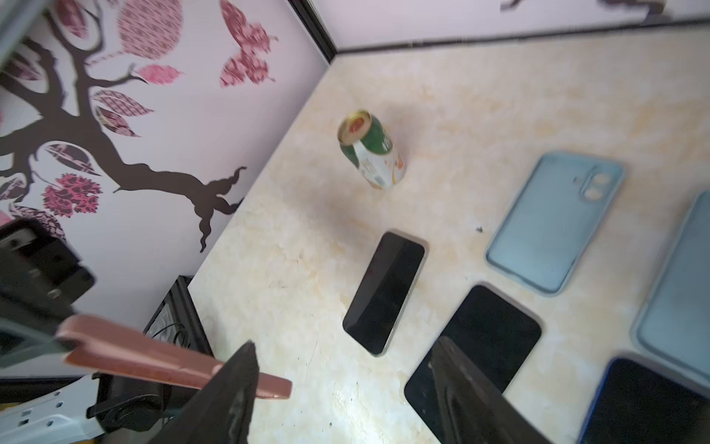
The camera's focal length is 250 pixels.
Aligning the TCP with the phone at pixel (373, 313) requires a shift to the right.
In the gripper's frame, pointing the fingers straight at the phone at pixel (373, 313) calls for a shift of 34 mm right and 173 mm down.
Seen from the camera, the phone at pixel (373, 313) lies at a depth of 335 mm.
